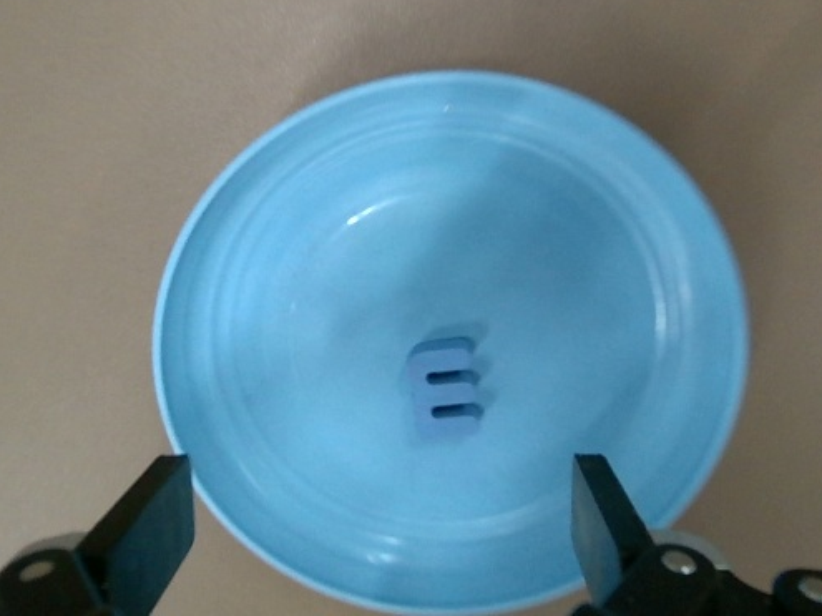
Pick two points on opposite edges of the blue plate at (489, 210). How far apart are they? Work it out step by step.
Actual size ≈ 19.4 cm
Edges: (210, 505), (686, 177)
Apparent size = sqrt((686 - 210)^2 + (505 - 177)^2) = 578 px
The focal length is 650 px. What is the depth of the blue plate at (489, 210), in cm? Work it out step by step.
Distance = focal length * actual size / apparent size = 650 * 19.4 / 578 = 21.8 cm
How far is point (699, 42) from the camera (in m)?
0.214
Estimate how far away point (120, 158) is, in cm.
22.0
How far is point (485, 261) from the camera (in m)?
0.224
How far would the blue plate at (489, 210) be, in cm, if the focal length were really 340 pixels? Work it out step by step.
Distance = focal length * actual size / apparent size = 340 * 19.4 / 578 = 11.4 cm
